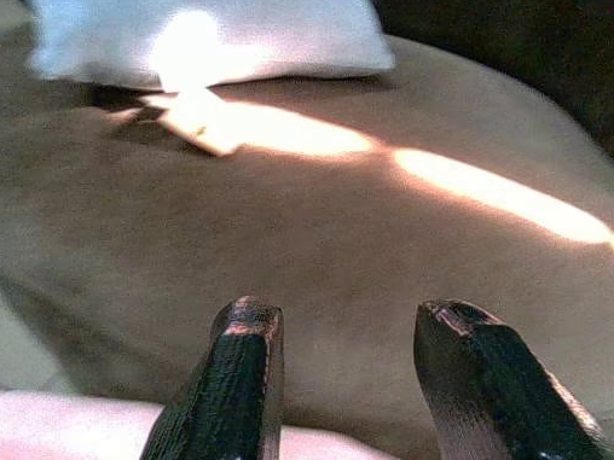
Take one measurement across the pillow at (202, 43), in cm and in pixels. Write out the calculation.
Actual size ~ 26.9 cm
Edges: (38, 43), (386, 43)
Size in pixels = 386 - 38 = 348 px
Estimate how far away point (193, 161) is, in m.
0.336
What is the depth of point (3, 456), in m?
0.226
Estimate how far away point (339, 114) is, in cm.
38.9
